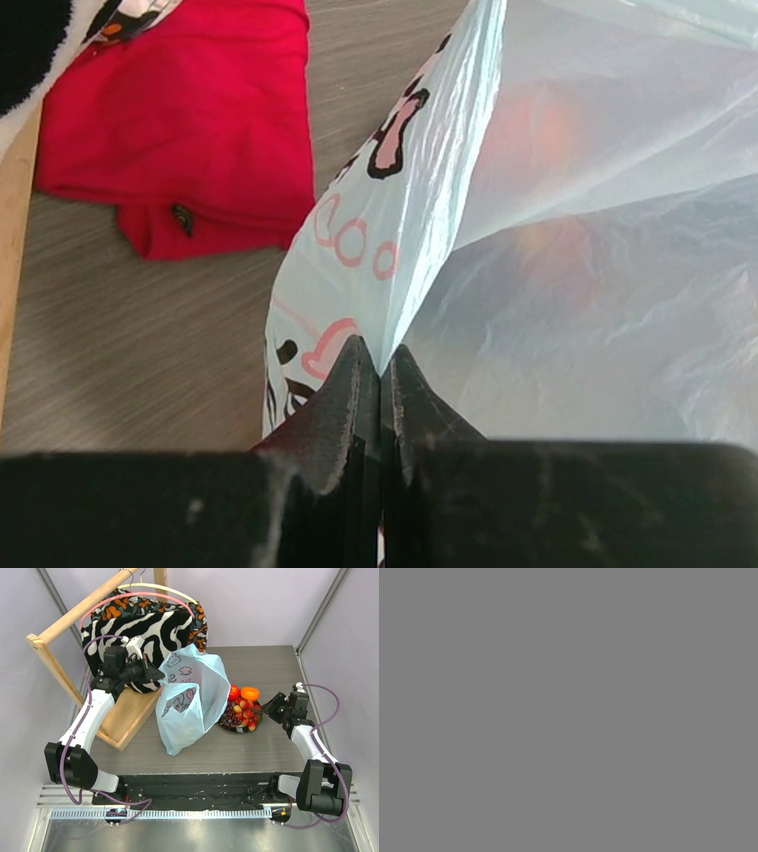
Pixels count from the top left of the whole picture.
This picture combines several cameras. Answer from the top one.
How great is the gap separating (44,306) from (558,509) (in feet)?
1.215

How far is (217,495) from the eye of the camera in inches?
1.27

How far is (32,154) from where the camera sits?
30.6cm

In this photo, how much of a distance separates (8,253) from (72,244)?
0.064 m

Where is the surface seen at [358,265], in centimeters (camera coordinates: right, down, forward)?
(-0.5, -0.5, 15.1)

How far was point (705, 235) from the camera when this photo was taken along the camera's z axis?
296 mm

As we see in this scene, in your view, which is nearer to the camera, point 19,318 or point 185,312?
point 19,318

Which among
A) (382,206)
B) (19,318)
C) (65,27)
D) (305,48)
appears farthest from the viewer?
(305,48)

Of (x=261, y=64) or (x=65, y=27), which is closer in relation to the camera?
(x=65, y=27)

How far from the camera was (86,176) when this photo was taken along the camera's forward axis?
348 millimetres

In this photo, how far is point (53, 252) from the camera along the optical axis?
1.147 ft

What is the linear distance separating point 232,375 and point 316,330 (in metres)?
0.249

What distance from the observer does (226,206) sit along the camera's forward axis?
394mm

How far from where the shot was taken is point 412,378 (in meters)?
0.113

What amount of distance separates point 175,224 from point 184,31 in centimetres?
12.6

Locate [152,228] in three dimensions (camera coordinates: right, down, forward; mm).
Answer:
(-141, -35, 371)

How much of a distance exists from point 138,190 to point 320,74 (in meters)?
0.189

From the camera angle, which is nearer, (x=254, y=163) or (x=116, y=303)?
(x=116, y=303)

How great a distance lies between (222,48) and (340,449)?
380 millimetres

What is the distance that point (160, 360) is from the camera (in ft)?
1.223

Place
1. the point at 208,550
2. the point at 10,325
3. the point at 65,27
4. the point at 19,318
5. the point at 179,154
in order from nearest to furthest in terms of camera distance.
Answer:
the point at 208,550 → the point at 65,27 → the point at 10,325 → the point at 19,318 → the point at 179,154

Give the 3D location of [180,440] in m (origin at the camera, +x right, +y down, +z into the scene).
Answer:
(-0.122, 0.096, 0.370)

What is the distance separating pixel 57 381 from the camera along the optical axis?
0.339 m
